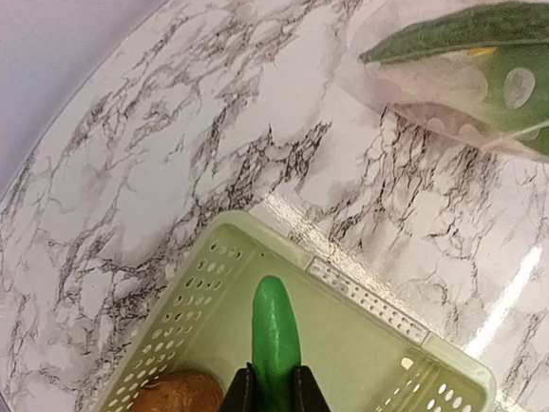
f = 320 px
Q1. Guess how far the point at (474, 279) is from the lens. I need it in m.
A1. Looks like 0.230 meters.

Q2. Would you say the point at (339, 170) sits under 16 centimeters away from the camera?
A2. No.

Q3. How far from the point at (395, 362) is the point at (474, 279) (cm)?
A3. Roughly 9.6 centimeters in a straight line.

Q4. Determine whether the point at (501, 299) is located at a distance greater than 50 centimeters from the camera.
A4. No.

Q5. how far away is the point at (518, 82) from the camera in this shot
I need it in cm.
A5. Estimated at 14.1 centimeters.

